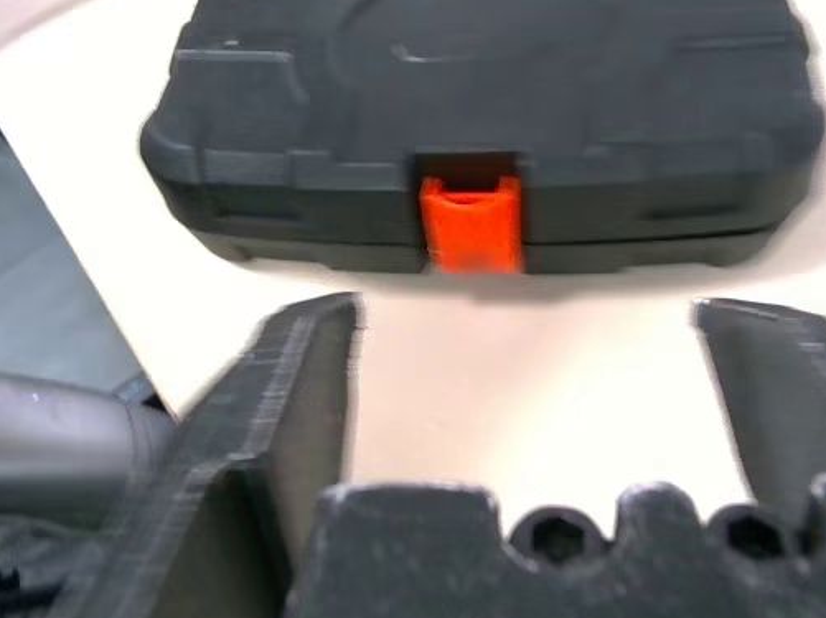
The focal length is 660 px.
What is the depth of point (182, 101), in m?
0.23
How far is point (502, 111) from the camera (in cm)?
21.4
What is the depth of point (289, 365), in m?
0.07
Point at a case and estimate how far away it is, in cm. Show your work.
Location: (495, 70)
Endpoints: (148, 118), (815, 95)
Apparent size = √((815 - 148)² + (118 - 95)²) = 667 px
Actual size ≈ 22.4 cm
Distance = focal length × actual size / apparent size = 660 × 22.4 / 667 = 22.2 cm
